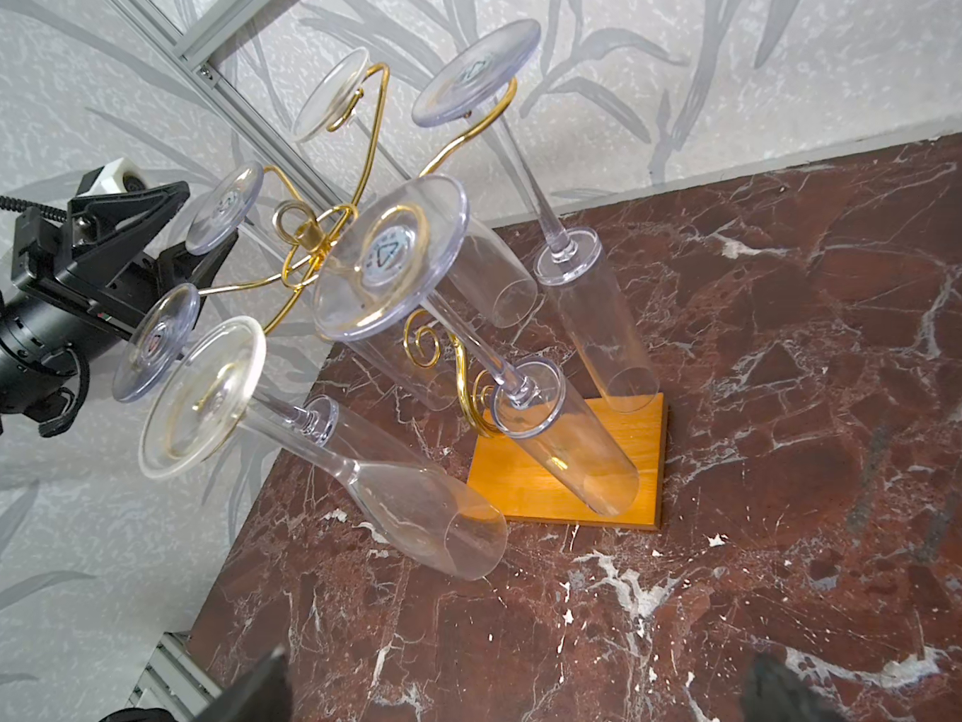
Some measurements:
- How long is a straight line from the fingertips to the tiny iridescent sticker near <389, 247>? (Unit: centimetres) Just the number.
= 14.0
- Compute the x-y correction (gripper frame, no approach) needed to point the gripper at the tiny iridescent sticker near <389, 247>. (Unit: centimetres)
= left: 4.3, then up: 5.5
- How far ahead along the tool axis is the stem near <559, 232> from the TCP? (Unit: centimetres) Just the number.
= 24.2
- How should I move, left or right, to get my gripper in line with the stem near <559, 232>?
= right
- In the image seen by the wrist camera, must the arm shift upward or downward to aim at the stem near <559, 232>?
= up
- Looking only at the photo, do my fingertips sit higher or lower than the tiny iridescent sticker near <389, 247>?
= lower
